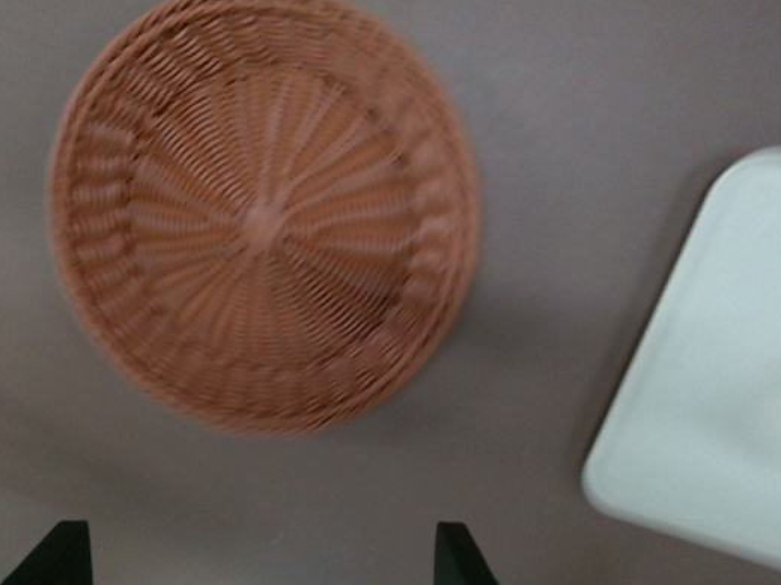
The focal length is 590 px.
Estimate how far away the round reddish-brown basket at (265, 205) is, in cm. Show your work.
Real size ≈ 28.9 cm
Opposite edges: (51, 208), (479, 208)
Apparent size = 479 − 51 = 428 px
Distance from the camera = focal length × real size / apparent size = 590 × 28.9 / 428 = 39.8 cm
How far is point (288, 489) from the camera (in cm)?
49.8
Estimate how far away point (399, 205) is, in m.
0.404
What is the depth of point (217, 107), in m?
0.409
